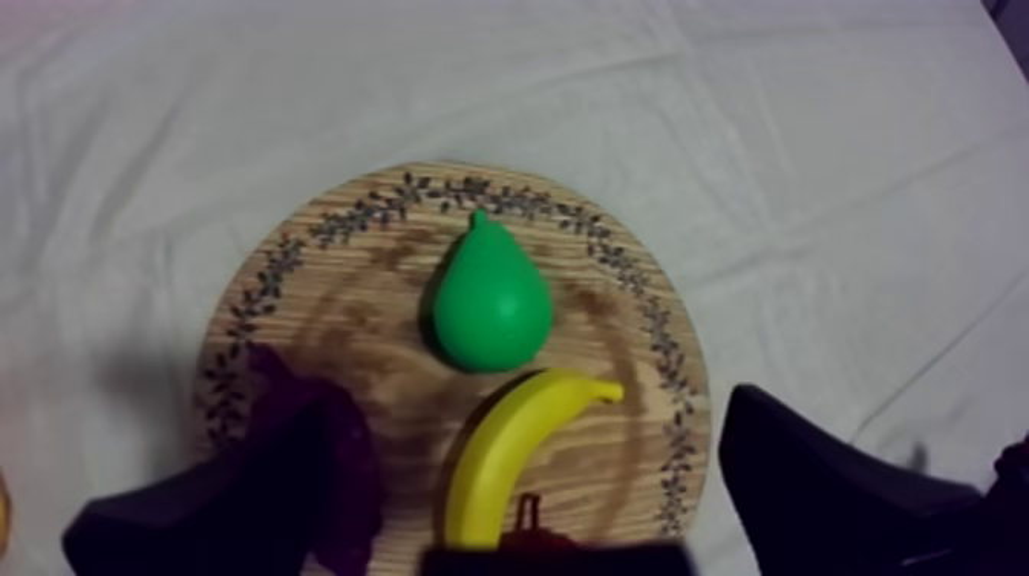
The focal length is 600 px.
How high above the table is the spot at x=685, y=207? Its height is 0mm.
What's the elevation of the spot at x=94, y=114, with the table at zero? It's 0mm up.
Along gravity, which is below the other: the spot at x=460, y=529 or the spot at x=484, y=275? The spot at x=460, y=529 is lower.
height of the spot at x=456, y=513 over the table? Its height is 31mm.
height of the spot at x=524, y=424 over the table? Its height is 36mm.
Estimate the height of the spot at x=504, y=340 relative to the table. Its height is 50mm.
